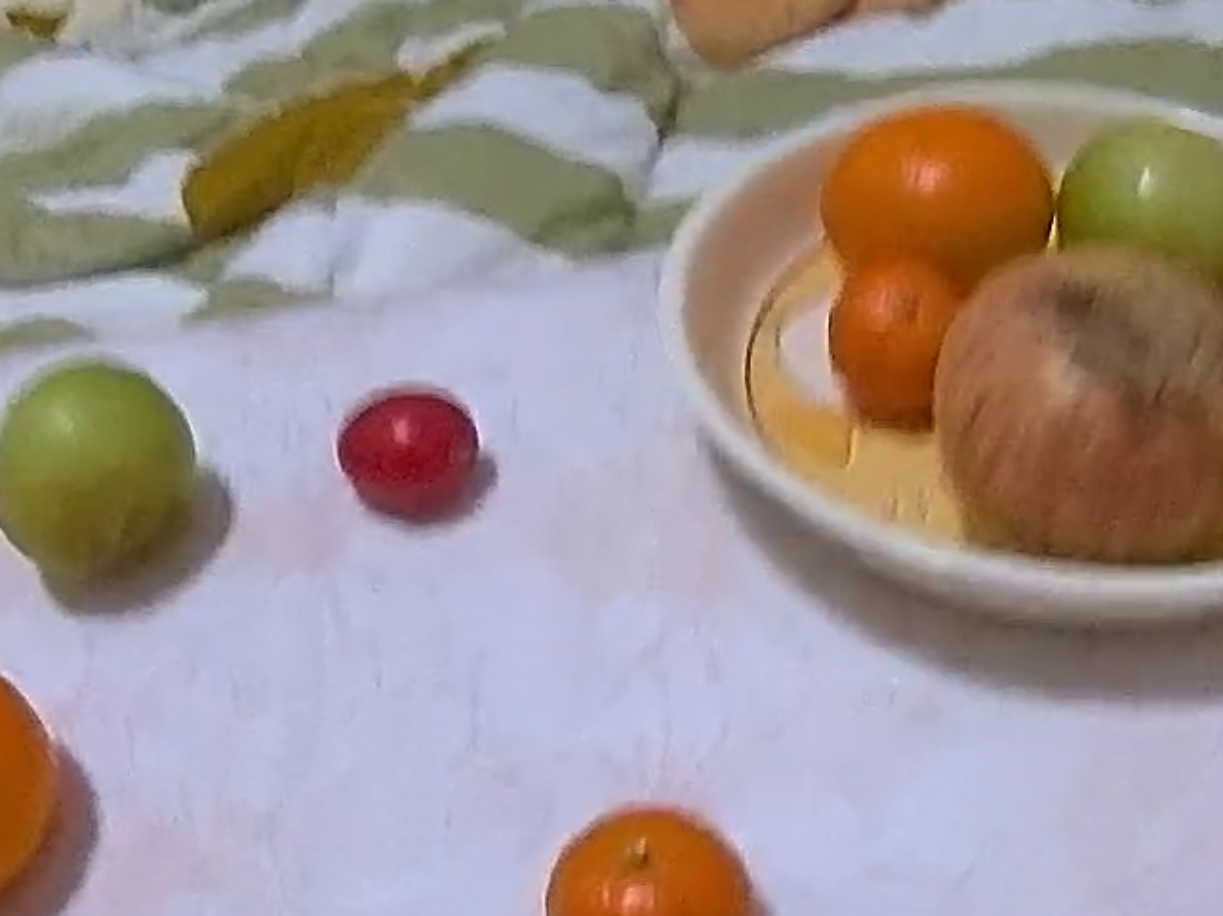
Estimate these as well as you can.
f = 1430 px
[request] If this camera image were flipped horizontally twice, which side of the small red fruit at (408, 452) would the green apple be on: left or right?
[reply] Left
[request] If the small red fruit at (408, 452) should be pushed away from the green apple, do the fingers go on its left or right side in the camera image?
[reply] Left
